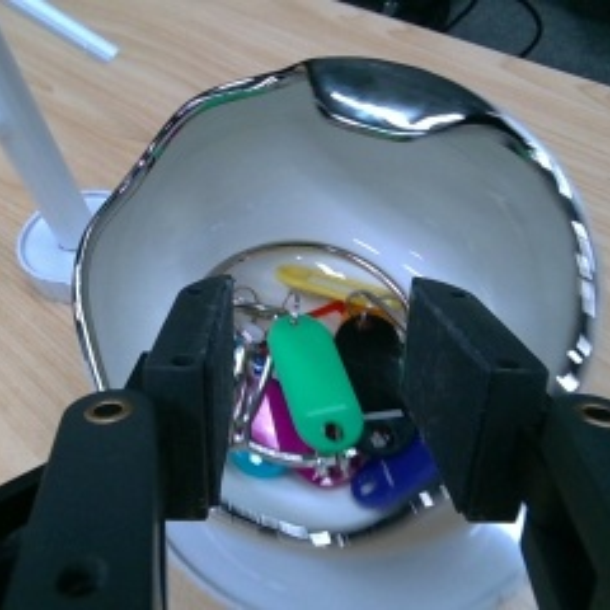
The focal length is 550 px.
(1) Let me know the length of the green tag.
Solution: I make the green tag about 4.8 cm.
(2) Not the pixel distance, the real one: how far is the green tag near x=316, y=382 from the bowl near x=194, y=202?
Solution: Looks like 7.1 cm.
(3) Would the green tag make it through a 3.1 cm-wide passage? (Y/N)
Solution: Y
